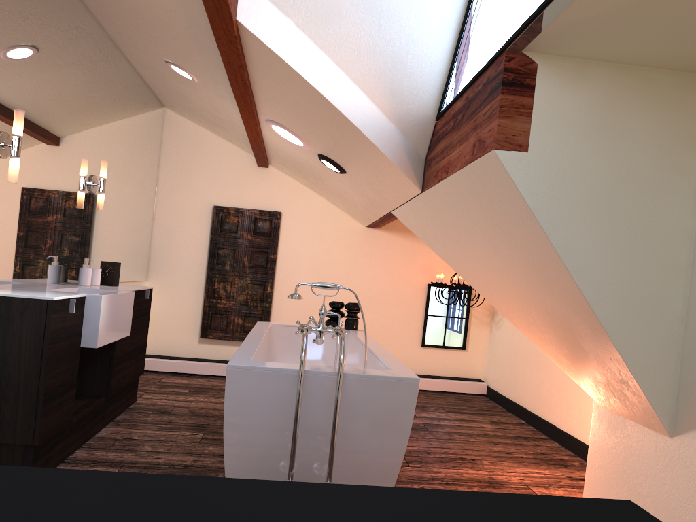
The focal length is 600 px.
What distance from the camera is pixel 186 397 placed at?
468 centimetres

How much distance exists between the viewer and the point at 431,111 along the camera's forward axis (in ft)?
10.4

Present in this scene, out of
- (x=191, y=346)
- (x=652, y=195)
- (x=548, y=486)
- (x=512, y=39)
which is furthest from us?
(x=191, y=346)

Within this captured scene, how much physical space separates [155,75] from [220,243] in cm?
171

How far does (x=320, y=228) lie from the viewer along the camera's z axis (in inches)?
233

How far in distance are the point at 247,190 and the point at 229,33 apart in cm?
329

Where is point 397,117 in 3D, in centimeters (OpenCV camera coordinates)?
(26, -88, 315)

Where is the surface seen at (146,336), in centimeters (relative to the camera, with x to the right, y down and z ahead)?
(-147, 38, 440)

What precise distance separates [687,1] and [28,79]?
283cm

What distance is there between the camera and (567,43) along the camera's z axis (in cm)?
209

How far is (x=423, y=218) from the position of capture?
144 inches

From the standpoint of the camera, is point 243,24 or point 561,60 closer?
point 561,60

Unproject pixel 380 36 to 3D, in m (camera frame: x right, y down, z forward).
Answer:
(0.15, -1.17, 2.84)

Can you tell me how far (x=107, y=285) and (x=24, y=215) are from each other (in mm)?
1008

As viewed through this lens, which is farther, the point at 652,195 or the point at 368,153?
the point at 368,153

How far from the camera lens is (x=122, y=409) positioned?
4.04 metres

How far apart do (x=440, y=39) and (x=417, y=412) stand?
3.00 meters

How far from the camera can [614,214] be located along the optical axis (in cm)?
221

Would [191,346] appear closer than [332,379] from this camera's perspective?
No

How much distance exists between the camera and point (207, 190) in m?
5.81

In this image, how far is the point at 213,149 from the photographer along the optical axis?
5.82m

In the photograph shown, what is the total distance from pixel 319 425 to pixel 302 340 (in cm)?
37

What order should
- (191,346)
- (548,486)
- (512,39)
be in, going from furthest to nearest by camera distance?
(191,346), (548,486), (512,39)
